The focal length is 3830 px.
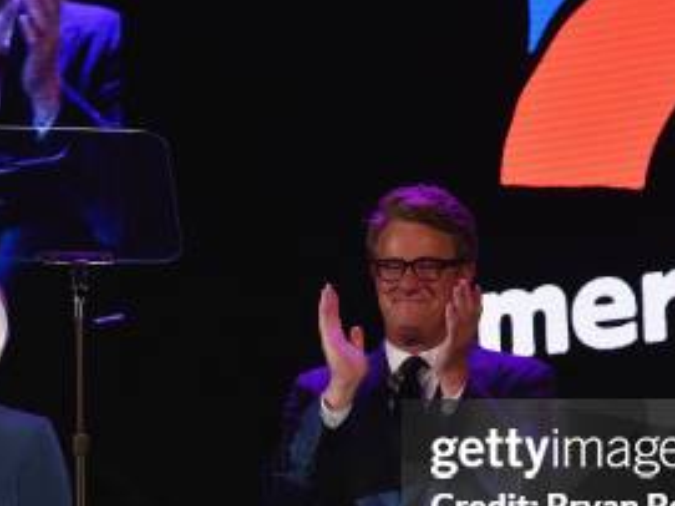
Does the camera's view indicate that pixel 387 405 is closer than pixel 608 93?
Yes

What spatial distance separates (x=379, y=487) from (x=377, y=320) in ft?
11.3

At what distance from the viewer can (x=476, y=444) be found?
8.98 m

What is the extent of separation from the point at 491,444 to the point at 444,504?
1334 millimetres

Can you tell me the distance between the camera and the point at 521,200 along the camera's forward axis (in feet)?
35.9

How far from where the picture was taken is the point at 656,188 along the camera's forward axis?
1088 cm

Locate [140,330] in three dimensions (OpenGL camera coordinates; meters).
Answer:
(-0.57, -0.22, -11.09)

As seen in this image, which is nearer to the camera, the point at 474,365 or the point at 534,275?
the point at 474,365

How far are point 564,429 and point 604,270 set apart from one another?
2.18 feet

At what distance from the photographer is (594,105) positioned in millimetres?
10999

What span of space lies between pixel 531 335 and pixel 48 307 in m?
1.42

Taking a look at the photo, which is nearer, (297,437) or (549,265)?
(297,437)

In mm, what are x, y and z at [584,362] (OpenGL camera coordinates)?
(683, -303, -10621)

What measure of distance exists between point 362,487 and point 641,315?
11.4 ft

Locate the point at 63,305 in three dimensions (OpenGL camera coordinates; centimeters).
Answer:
(-79, -15, -1108)

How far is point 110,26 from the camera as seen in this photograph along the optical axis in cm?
1140

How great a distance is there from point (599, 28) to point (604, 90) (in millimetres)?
209

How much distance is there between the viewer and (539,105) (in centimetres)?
1106

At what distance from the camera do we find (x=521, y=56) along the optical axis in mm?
11170

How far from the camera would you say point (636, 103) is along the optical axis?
11.0 metres

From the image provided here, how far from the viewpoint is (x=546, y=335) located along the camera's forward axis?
1068cm
